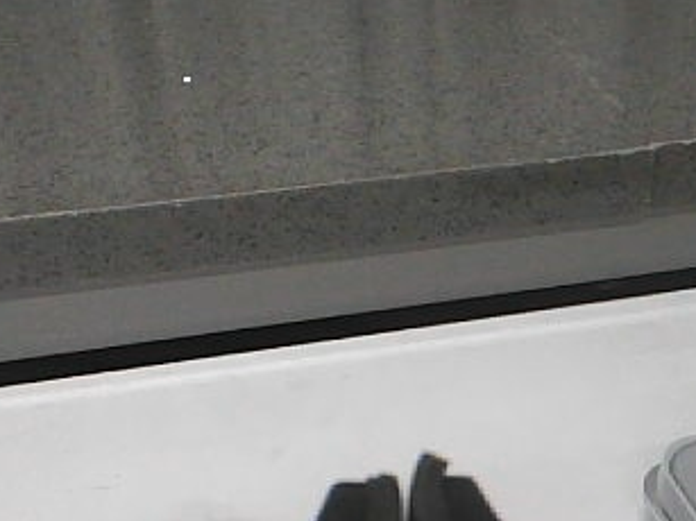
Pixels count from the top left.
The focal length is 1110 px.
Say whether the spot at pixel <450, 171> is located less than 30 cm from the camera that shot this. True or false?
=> False.
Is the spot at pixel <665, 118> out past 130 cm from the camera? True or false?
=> False.
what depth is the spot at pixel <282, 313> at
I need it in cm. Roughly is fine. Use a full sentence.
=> Looking through the camera, the spot at pixel <282, 313> is about 59 cm away.
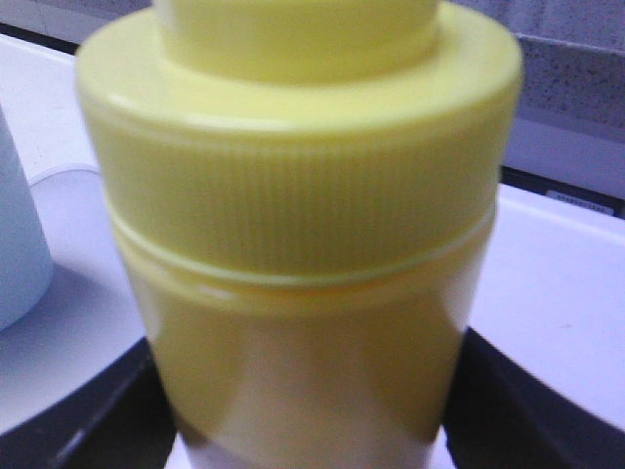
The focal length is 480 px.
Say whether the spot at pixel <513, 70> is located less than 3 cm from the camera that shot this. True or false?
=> False.
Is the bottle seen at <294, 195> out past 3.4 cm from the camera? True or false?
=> True.
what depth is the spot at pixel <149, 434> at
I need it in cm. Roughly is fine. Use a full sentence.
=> Looking through the camera, the spot at pixel <149, 434> is about 7 cm away.
